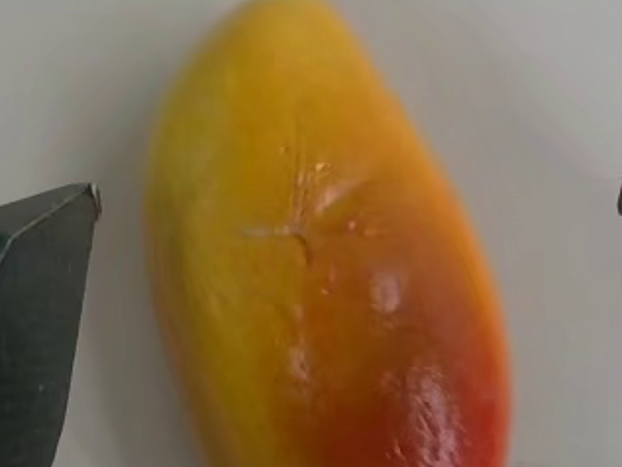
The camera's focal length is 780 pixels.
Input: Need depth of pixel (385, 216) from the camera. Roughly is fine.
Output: About 12 cm from the camera.
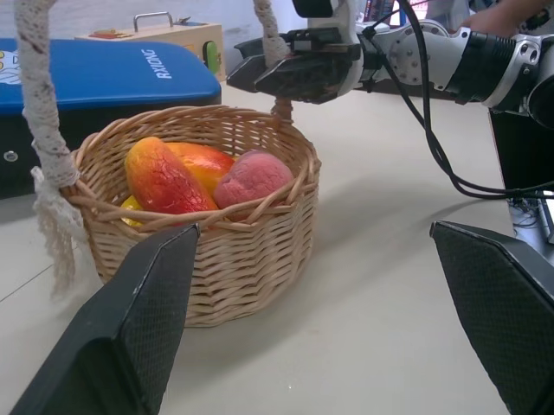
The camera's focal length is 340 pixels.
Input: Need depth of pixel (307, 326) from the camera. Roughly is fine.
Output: About 25 cm from the camera.
